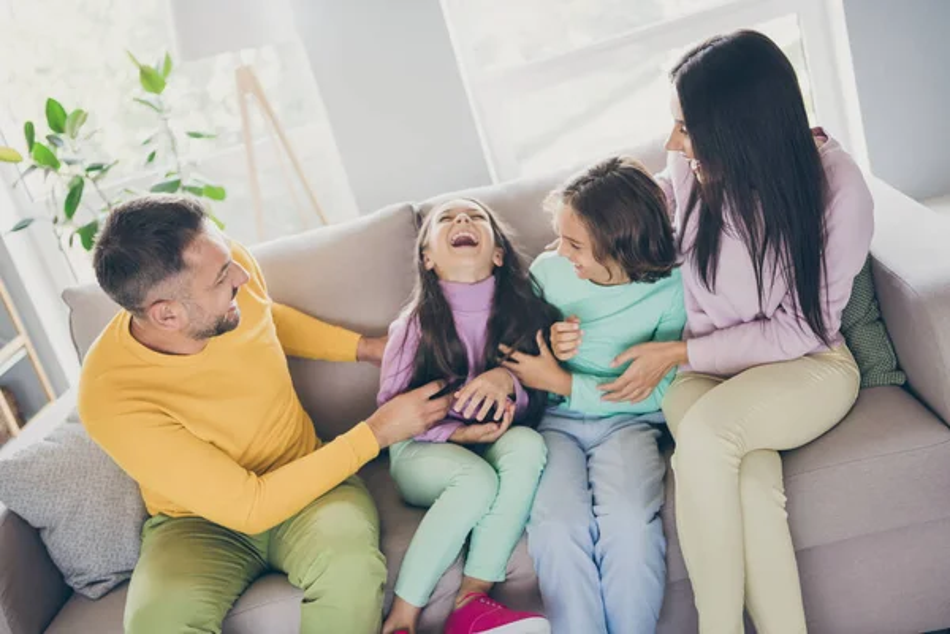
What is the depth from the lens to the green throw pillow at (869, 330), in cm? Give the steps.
Opposite edges: (866, 259), (902, 385)
Real size parallel to the image plane ≈ 25.3 cm
Size in the image = √((902 − 866)² + (385 − 259)²) = 131 px
Focal length ≈ 920 px
Distance = focal length × real size ÷ size in the image = 920 × 25.3 ÷ 131 = 177.7 cm
